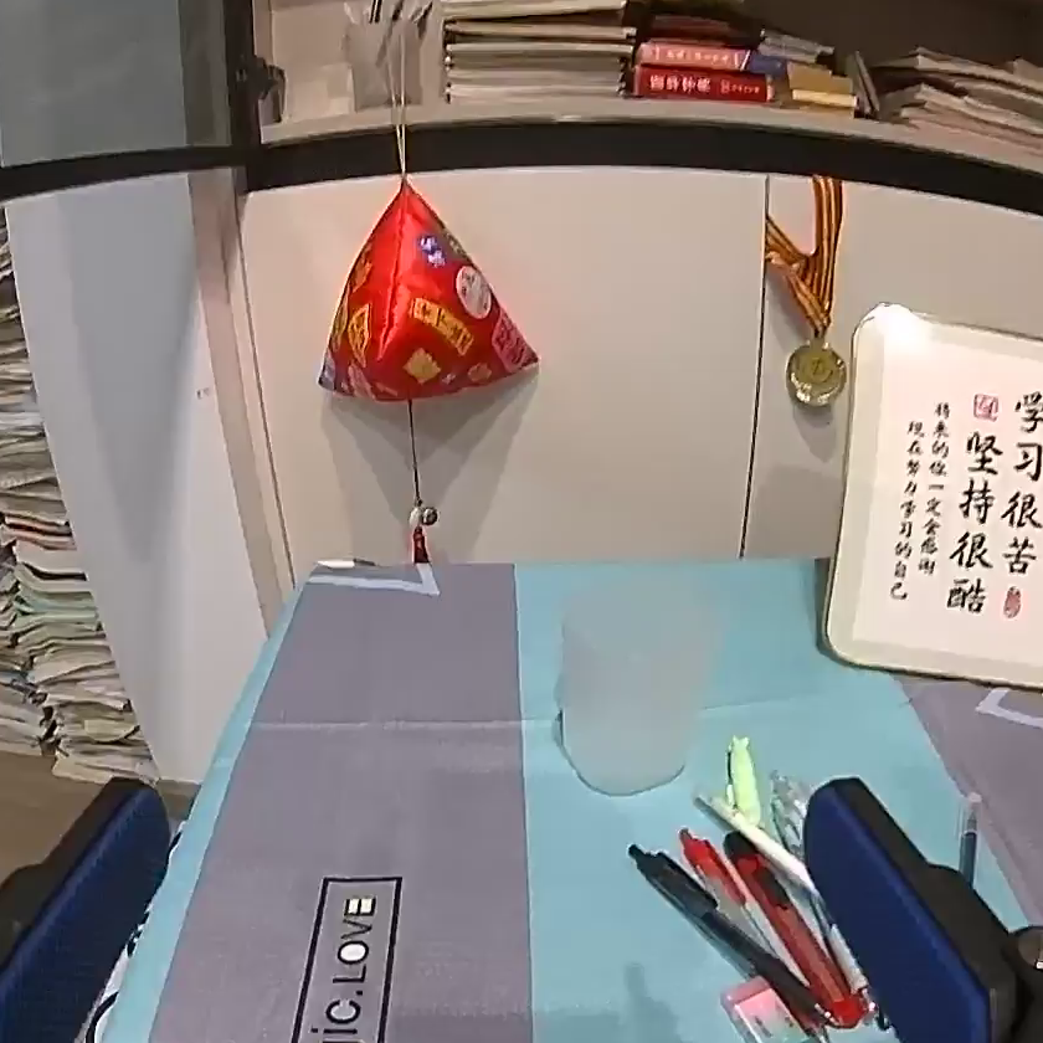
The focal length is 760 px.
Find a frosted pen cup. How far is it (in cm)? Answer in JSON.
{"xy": [626, 678], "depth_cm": 35.5}
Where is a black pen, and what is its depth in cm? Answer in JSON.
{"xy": [661, 869], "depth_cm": 34.3}
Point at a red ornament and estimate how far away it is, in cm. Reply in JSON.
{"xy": [419, 325], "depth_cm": 58.5}
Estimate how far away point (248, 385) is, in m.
0.762
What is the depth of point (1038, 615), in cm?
42.4
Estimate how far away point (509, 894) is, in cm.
34.0
